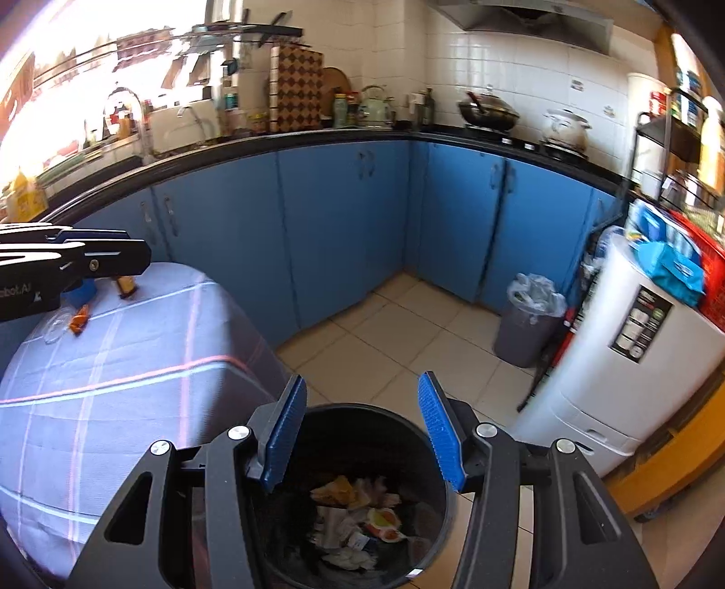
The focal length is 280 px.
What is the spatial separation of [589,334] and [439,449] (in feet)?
1.770

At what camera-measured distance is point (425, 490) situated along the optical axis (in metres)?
0.298

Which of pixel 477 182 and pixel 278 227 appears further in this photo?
pixel 477 182

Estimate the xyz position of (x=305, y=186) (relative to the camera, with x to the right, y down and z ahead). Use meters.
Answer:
(-0.183, -0.389, 0.825)

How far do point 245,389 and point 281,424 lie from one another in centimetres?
22.5

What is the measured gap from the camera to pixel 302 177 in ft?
2.615

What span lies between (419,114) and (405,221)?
27.48 inches

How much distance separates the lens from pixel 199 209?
0.599 metres

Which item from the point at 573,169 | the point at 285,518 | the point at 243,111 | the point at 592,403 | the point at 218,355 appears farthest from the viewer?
the point at 243,111

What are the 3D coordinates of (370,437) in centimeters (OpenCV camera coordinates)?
(1.1, 17.0, 33.5)

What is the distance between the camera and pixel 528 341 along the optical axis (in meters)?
0.922

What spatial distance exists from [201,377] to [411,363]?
2.928 ft

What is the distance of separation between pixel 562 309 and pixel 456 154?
0.756 metres

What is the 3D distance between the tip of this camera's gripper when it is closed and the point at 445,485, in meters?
0.188

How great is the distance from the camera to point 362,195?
1.030 meters

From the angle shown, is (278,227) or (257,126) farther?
(257,126)

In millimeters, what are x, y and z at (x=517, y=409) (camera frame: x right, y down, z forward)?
(563, 369, 847)

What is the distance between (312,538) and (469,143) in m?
1.334

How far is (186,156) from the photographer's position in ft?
1.692

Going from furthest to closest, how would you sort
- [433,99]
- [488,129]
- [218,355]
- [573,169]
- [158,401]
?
[433,99], [488,129], [573,169], [218,355], [158,401]

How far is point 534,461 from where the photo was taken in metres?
0.062

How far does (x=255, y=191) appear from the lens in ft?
2.316

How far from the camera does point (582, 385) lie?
42.2 centimetres

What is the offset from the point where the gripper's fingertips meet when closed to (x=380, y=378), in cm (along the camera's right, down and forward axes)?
(6.7, 22.2, 86.7)

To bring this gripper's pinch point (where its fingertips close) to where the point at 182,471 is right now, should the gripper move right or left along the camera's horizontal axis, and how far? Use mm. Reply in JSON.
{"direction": "left", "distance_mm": 54}

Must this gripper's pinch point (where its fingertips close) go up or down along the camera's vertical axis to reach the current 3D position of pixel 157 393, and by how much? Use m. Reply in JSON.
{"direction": "down", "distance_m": 0.053}
